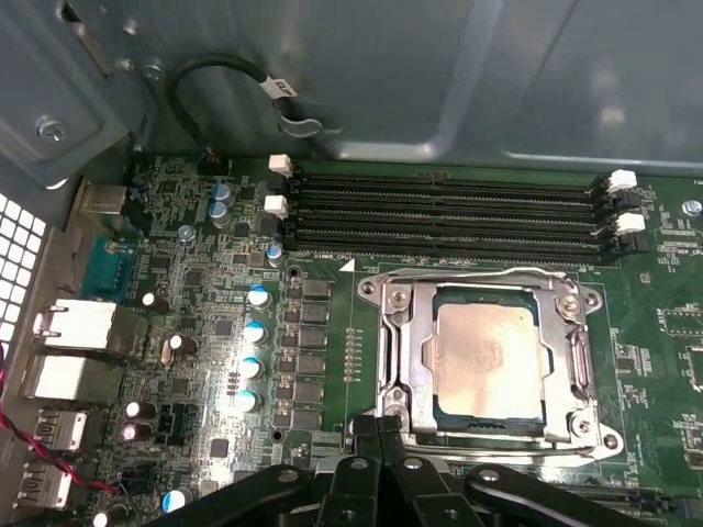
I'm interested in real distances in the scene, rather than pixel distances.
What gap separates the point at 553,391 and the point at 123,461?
0.537 ft

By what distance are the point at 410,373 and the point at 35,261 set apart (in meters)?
0.140

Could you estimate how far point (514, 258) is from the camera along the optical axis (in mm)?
187

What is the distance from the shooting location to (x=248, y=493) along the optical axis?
0.323 feet

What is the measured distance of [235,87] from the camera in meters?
0.167

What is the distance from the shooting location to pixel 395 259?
0.620 feet

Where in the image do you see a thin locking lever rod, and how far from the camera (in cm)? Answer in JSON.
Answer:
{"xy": [473, 275], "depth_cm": 18.2}

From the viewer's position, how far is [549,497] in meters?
0.097

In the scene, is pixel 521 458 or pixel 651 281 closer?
pixel 521 458

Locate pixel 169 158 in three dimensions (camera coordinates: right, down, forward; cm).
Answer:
(-8.5, -5.2, 20.7)

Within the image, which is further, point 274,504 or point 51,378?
point 51,378

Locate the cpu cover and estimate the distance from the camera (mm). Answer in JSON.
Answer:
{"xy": [402, 352], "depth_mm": 170}

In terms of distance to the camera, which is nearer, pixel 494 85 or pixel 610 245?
pixel 494 85

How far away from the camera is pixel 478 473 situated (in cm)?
10.8

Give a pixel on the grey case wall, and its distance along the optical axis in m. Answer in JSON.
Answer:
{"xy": [438, 76], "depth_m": 0.159}

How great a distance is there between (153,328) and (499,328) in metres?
0.140

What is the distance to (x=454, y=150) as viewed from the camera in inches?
7.79

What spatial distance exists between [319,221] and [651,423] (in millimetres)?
155

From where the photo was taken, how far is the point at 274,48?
152mm

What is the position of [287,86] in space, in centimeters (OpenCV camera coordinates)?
(-2.4, -7.1, 16.8)
